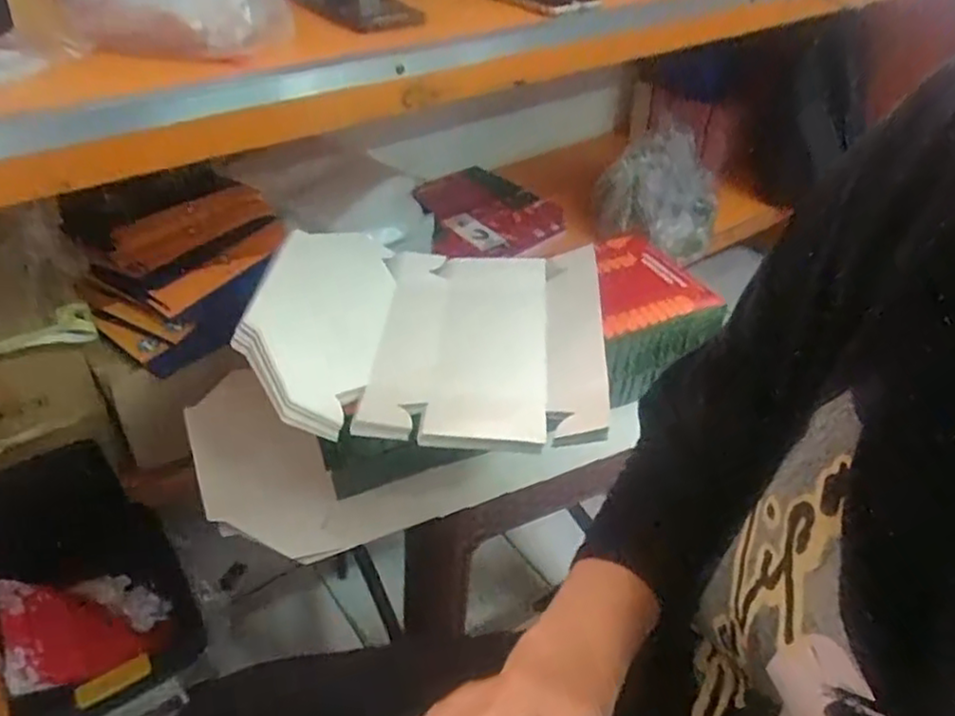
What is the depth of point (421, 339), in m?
0.67
